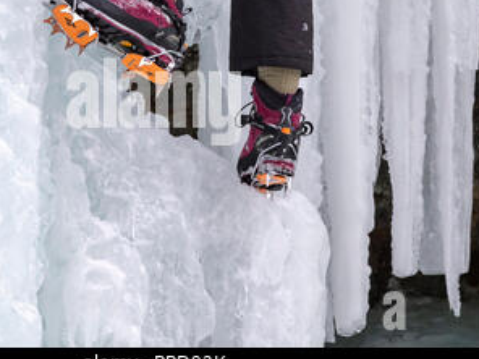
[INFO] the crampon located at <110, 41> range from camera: 2.32 m.
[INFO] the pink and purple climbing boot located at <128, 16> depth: 2.28 m.
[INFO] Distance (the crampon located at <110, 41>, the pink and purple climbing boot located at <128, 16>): 0.07 m.
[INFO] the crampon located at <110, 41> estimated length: 0.29 m.
